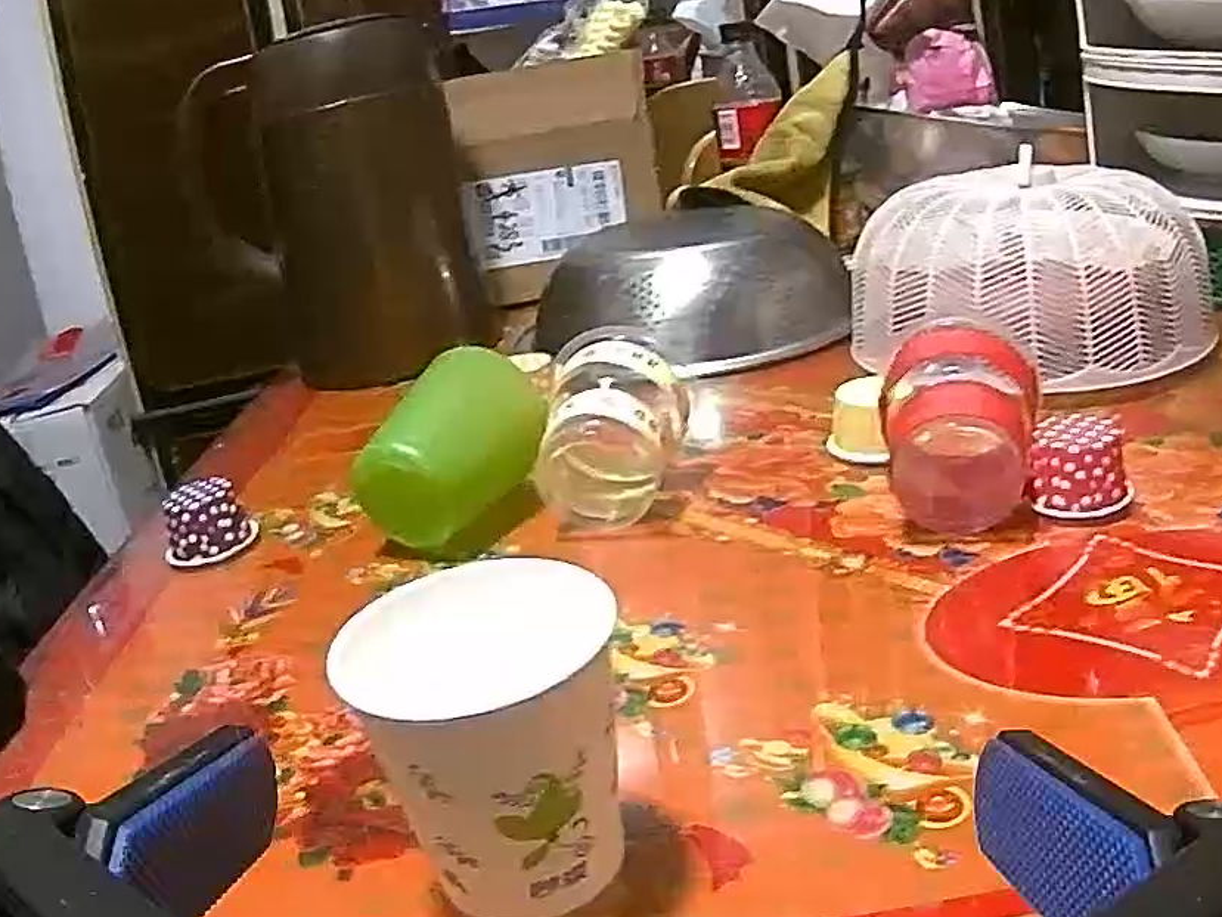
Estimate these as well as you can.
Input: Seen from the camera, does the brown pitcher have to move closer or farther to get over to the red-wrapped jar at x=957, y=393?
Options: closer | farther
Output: closer
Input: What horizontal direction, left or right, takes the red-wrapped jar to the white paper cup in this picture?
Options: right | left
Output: left
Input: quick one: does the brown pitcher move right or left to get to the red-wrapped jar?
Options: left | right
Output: right
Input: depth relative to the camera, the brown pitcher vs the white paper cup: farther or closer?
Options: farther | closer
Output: farther
